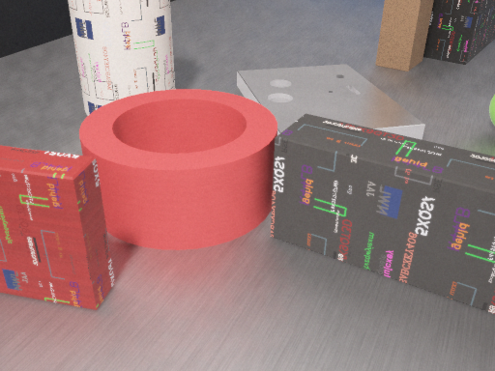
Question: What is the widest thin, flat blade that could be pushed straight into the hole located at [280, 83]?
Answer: around 0.8 inches

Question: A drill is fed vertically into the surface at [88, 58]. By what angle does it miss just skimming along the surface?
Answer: around 0°

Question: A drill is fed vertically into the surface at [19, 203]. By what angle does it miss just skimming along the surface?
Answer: around 0°

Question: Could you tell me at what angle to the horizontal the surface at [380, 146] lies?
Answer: around 0°

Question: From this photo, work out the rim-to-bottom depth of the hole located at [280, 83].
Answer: around 0.2 inches

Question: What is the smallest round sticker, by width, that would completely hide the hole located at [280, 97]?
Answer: around 0.8 inches

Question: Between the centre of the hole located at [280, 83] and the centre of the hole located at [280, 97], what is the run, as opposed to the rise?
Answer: around 1.4 inches

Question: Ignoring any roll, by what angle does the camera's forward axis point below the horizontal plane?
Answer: around 31°

